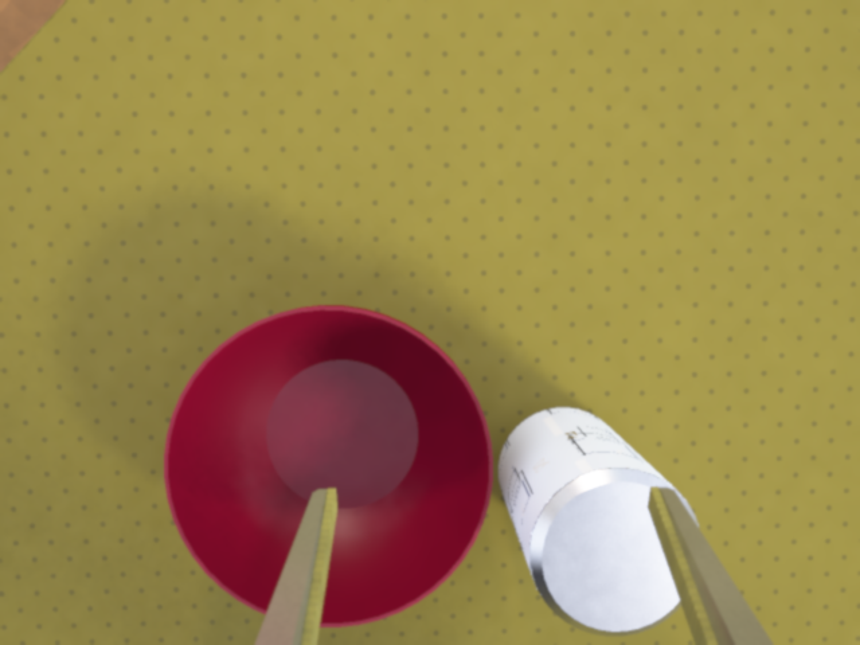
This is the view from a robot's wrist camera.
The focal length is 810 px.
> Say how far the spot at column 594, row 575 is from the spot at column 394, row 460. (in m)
0.138
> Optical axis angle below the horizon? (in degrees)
84
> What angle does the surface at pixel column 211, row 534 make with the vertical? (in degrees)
13
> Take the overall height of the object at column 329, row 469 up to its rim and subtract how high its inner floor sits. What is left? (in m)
0.064
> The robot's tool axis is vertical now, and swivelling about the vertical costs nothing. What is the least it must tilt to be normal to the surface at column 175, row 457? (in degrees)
86
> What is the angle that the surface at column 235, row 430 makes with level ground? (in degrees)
50
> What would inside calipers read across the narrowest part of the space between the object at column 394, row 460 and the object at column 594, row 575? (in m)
0.011
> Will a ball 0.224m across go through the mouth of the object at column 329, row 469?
no
